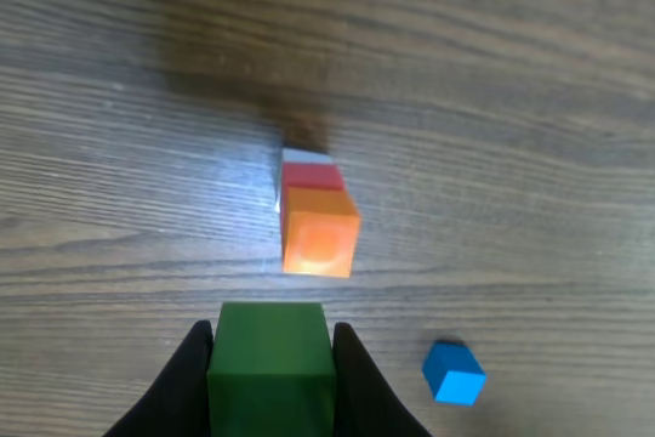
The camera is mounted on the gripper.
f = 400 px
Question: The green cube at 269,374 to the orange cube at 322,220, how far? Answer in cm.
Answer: Somewhere around 7.6 cm.

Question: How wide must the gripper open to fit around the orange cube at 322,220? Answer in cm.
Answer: It measures about 2.8 cm.

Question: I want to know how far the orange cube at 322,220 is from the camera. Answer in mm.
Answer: About 145 mm.

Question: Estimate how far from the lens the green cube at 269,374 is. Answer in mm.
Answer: That's 78 mm.

